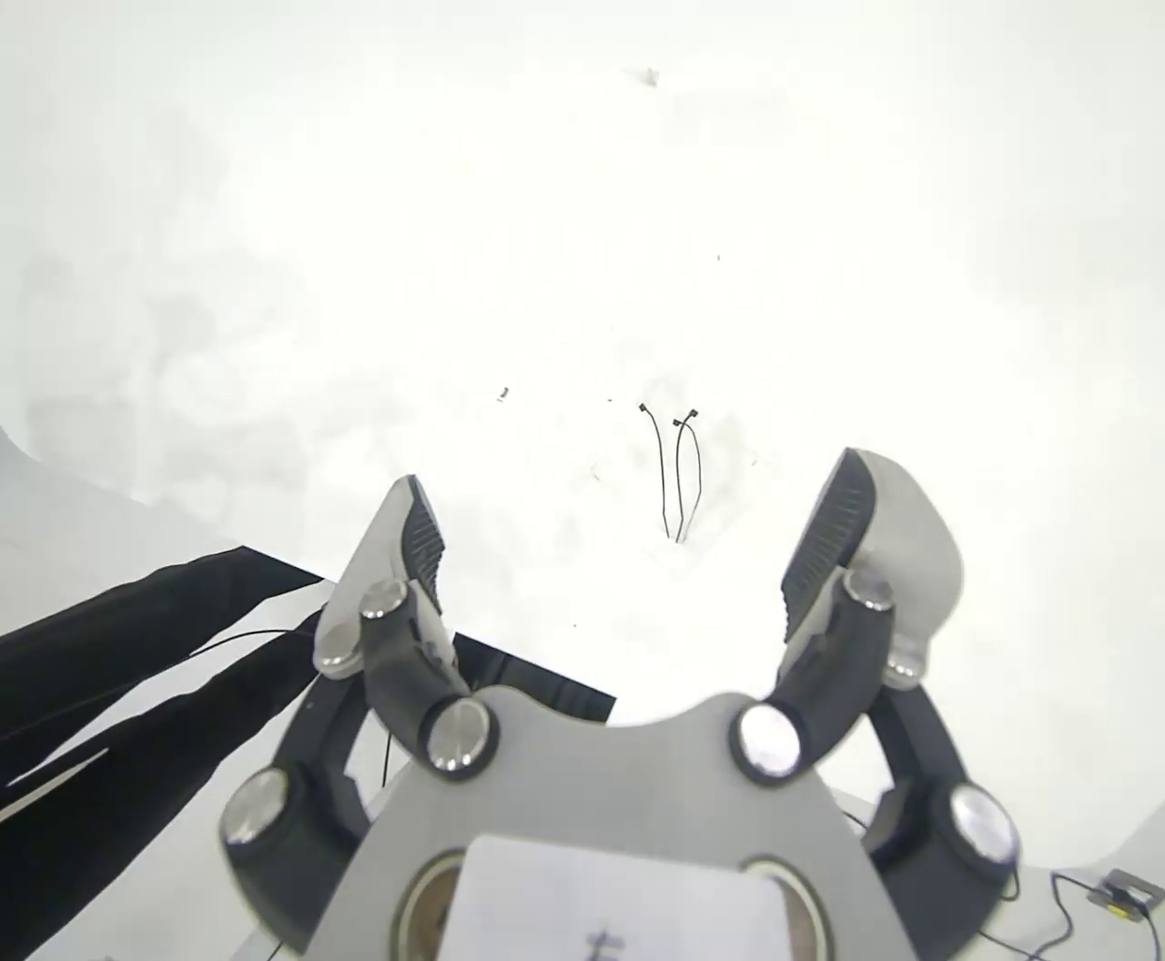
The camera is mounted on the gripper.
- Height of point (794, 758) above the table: 22.5 cm.
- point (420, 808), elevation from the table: 23.6 cm.
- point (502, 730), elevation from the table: 22.7 cm.
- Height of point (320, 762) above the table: 22.7 cm.
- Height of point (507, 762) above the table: 23.0 cm.
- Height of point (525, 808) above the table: 23.3 cm.
